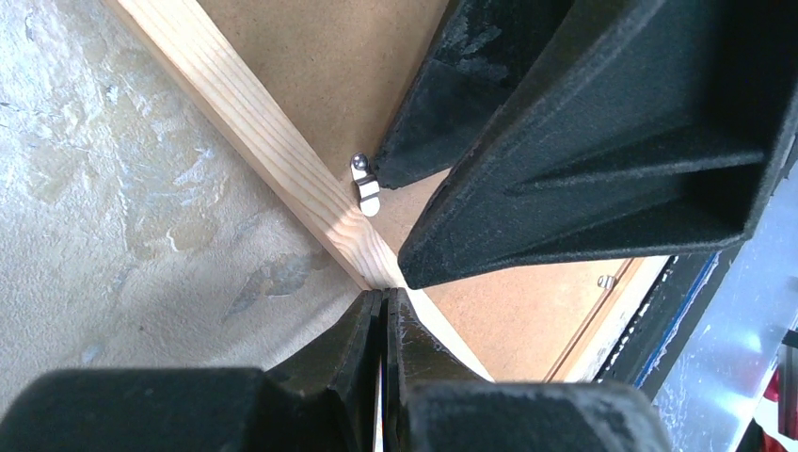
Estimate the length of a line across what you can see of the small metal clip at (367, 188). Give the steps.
True size ≈ 2.4 cm
Endpoints: (358, 153), (374, 215)
Size in the image = sqrt((374 - 358)^2 + (215 - 153)^2) = 64 px
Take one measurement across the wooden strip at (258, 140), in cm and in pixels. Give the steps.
True size ≈ 1.7 cm
Endpoints: (242, 155), (286, 116)
Size in the image = sqrt((286 - 242)^2 + (155 - 116)^2) = 59 px
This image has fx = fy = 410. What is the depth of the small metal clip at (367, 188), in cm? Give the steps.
Depth = focal length * true size / size in the image = 410 * 2.4 / 64 = 15.4 cm
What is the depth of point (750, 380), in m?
0.592
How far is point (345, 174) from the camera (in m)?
0.139
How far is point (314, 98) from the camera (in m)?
0.127
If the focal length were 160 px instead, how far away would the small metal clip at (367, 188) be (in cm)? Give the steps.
Depth = focal length * true size / size in the image = 160 * 2.4 / 64 = 6.0 cm
